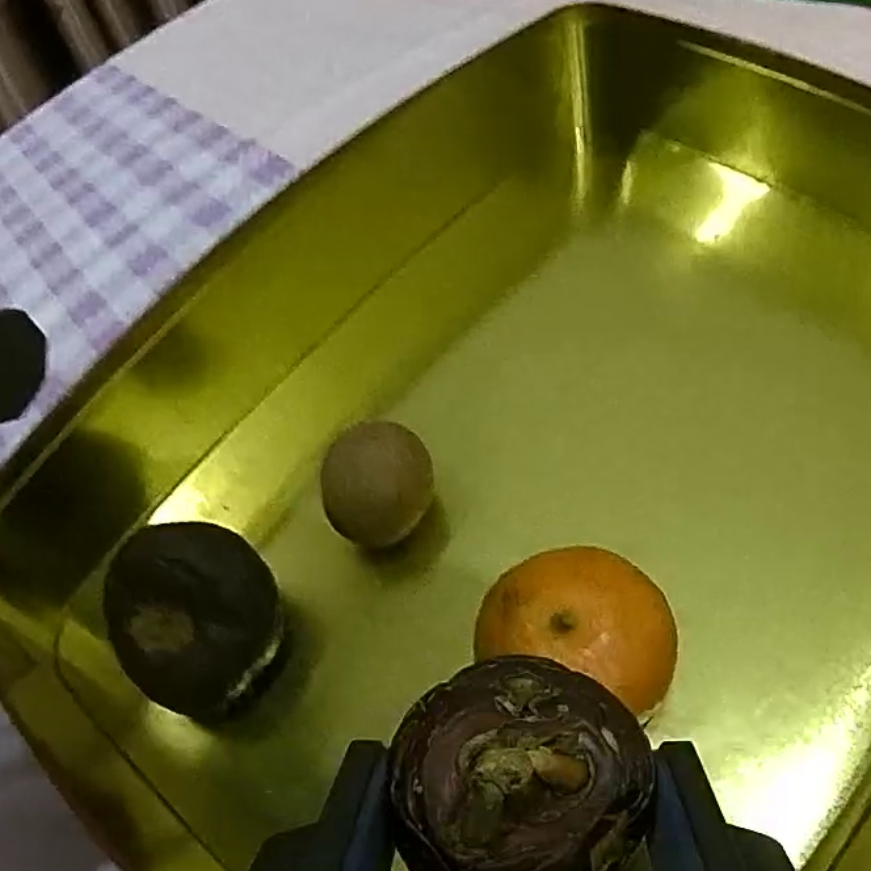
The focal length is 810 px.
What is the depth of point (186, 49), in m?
0.314
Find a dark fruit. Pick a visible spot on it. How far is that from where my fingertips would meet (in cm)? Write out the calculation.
Where the fingertips would meet: at (526, 777), depth ≈ 12.9 cm
Dark fruit: at (520, 782), depth ≈ 10.3 cm
Ahead = object depth − fingertip depth = 10.3 − 12.9 = -2.6 cm
Right of the fingertips ≈ -0.1 cm
Down from the fingertips ≈ -0.7 cm
Distance = √(ahead² + right² + down²) = √((-2.6)² + (-0.1)² + (-0.7)²) = 2.7 cm
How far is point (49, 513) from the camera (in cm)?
16.0
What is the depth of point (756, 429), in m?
0.182
